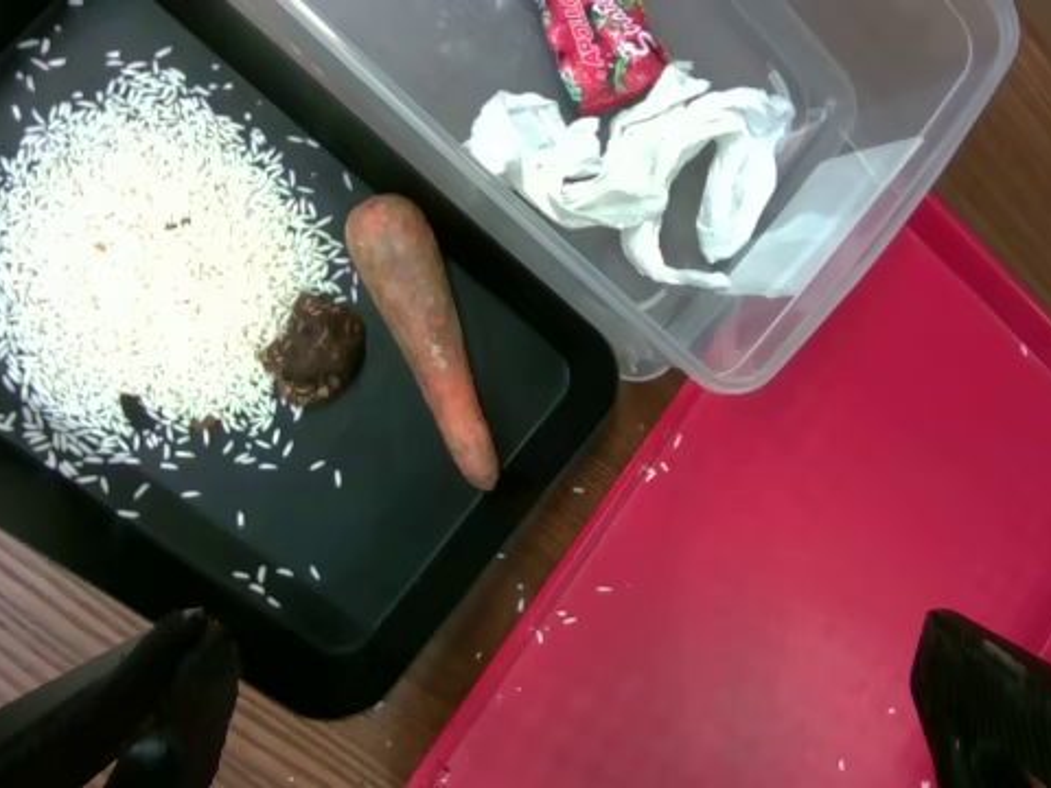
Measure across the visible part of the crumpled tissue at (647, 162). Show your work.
True size ≈ 13.0 cm
Edge pixels: (485, 105), (766, 205)
Size in the image = √((766 − 485)² + (205 − 105)²) = 298 px
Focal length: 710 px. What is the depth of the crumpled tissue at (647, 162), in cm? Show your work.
Depth = focal length × true size / size in the image = 710 × 13.0 / 298 = 31.0 cm
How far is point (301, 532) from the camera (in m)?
0.298
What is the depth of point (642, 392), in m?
0.338
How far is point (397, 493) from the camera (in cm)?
30.8
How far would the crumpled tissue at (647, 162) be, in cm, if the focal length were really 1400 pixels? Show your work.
Depth = focal length × true size / size in the image = 1400 × 13.0 / 298 = 61.1 cm
